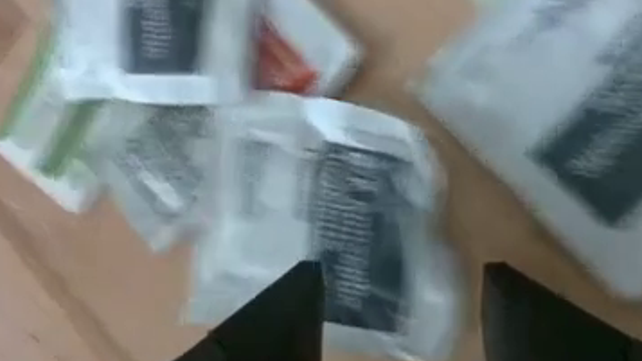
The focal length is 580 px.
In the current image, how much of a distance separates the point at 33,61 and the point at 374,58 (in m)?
0.084

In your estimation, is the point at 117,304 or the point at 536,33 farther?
the point at 117,304

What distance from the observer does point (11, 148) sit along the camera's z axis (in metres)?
0.139

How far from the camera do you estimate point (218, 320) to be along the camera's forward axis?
0.374 ft

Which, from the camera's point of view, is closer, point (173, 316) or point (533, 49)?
point (533, 49)

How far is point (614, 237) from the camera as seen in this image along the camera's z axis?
9.1 centimetres

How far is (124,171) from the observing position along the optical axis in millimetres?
128

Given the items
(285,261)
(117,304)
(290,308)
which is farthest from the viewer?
(117,304)

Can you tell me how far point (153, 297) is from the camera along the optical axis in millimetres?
125

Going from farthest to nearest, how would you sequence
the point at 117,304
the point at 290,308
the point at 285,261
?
the point at 117,304, the point at 285,261, the point at 290,308

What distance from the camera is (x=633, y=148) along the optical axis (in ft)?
0.296

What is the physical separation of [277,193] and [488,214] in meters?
0.038

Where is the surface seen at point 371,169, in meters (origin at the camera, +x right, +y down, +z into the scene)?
(0.009, -0.002, 0.103)

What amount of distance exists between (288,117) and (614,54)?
0.187 feet

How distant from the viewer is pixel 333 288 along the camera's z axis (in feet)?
0.342

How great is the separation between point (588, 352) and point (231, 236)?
0.067 meters

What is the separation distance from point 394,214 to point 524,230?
0.022 m

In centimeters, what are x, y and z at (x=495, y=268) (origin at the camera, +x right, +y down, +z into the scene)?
(3.0, 1.5, 9.8)

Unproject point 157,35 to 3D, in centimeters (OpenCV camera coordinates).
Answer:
(-3.3, -3.0, 12.2)

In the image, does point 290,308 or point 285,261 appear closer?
point 290,308

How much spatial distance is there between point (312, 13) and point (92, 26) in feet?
0.165

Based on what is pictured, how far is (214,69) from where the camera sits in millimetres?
116

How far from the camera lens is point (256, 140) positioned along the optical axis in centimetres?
11.1
